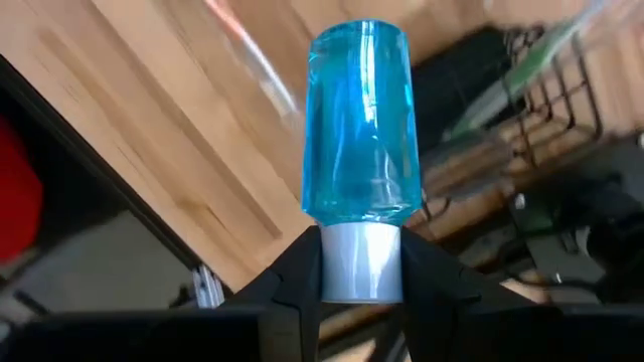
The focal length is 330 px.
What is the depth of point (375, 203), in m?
0.086
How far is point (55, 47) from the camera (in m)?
0.264
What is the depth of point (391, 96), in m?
0.095
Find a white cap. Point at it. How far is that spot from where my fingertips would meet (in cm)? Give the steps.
Where the fingertips would meet: at (360, 235), depth ~ 10.9 cm
White cap: at (360, 244), depth ~ 8.5 cm
Ahead = object depth - fingertip depth = 8.5 - 10.9 = -2.4 cm
Right of the fingertips ~ -0.2 cm
Down from the fingertips ~ -0.2 cm
Distance = sqrt(ahead**2 + right**2 + down**2) = sqrt((-2.4)**2 + (-0.2)**2 + (-0.2)**2) = 2.4 cm
